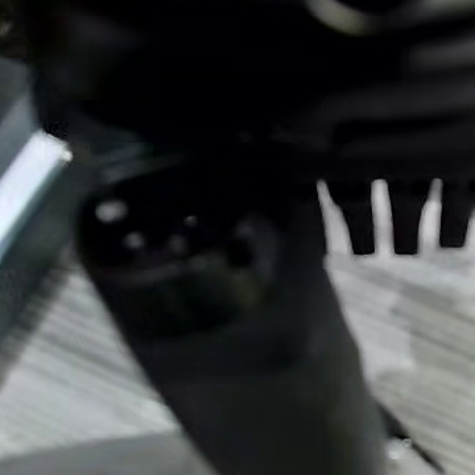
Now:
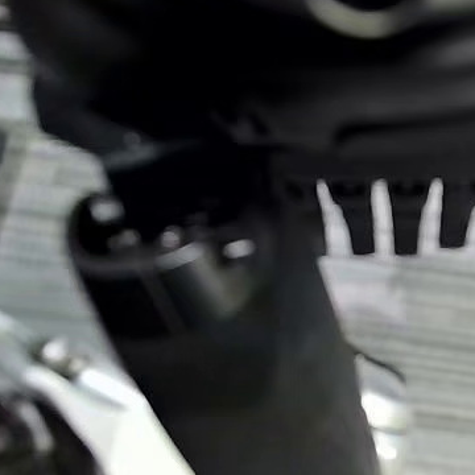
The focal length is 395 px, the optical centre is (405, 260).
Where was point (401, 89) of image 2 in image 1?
on the gripper
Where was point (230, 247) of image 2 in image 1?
moved
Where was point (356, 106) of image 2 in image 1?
on the gripper
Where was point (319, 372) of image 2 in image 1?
on the gripper
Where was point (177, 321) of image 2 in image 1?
on the gripper
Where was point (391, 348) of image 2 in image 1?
[438, 439]
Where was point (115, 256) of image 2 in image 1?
on the gripper
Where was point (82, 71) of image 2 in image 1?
on the gripper
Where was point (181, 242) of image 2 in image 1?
on the gripper
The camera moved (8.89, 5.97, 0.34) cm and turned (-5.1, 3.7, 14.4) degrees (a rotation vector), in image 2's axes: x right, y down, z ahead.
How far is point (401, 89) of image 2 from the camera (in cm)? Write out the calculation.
In image 1: it moves with the camera, so can't triangulate
Depth ≈ 4.9 cm
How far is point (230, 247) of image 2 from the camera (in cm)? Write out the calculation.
In image 1: it moved, so can't triangulate
Depth ≈ 5.9 cm
